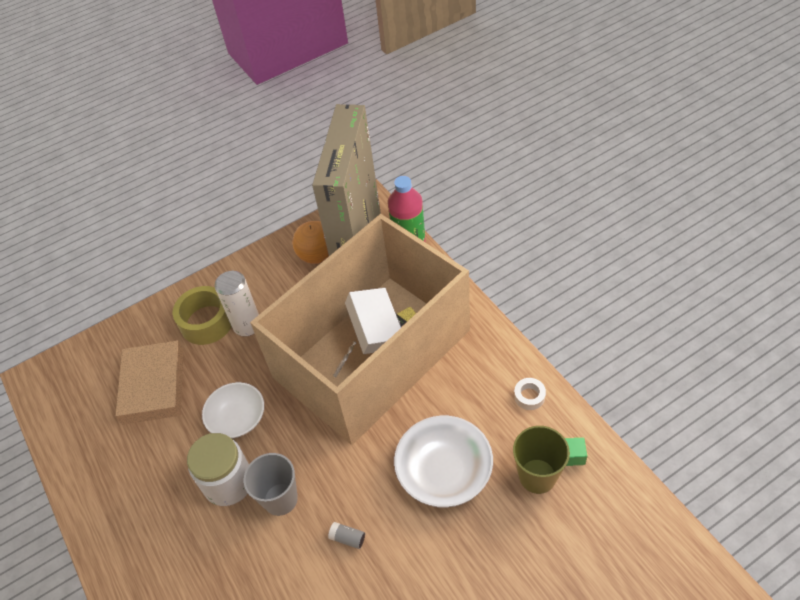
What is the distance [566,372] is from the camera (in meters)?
2.389

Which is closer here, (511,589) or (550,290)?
(511,589)

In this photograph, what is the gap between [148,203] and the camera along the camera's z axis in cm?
297.7

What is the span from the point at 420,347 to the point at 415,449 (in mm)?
165

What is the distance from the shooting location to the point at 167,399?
1.336m

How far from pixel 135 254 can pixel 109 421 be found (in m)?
1.580

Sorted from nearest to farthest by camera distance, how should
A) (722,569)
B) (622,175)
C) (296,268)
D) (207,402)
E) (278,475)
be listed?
1. (722,569)
2. (278,475)
3. (207,402)
4. (296,268)
5. (622,175)

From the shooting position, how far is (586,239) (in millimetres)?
2695

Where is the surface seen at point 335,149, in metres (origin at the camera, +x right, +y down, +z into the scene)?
(-0.106, -0.248, 1.297)

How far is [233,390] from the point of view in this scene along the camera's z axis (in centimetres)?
135.3

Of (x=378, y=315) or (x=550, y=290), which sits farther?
(x=550, y=290)

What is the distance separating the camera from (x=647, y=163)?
288.7 cm

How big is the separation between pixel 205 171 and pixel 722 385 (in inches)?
79.01

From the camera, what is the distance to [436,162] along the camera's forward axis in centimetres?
298.1

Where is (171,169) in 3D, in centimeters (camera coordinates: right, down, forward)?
(-89.5, -51.1, 308.0)

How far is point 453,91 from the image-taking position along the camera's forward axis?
322.2 cm

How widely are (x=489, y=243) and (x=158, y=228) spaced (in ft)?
3.980
